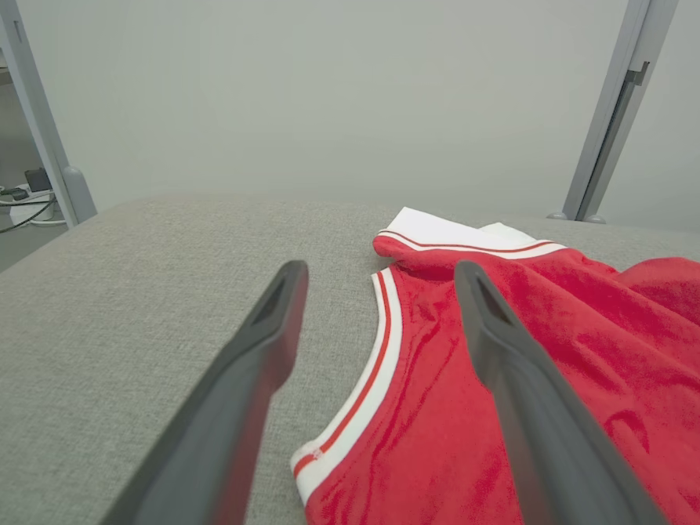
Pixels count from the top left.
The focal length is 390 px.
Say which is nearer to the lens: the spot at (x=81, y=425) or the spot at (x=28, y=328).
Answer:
spot at (x=81, y=425)
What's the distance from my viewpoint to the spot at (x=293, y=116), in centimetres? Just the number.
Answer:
65.0
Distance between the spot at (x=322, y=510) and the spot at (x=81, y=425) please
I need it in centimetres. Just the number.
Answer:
13.0
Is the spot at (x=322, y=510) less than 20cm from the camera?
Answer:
Yes.
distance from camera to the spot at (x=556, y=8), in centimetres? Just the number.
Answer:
48.5
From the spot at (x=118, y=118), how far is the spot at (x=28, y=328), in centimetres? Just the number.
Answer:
58.8
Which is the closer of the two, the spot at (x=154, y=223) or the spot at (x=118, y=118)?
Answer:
spot at (x=154, y=223)
